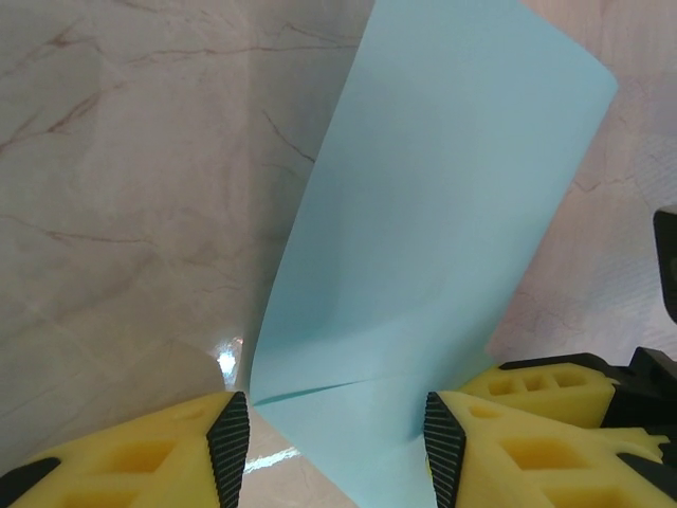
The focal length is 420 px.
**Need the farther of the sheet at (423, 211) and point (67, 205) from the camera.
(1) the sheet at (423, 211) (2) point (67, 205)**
1

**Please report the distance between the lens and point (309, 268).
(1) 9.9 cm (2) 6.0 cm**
1

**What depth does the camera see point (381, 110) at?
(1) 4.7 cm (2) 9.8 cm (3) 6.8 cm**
2

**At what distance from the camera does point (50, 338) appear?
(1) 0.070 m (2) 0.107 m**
1

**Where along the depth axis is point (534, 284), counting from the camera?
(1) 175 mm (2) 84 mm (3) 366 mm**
1

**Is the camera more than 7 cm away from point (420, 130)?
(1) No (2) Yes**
2

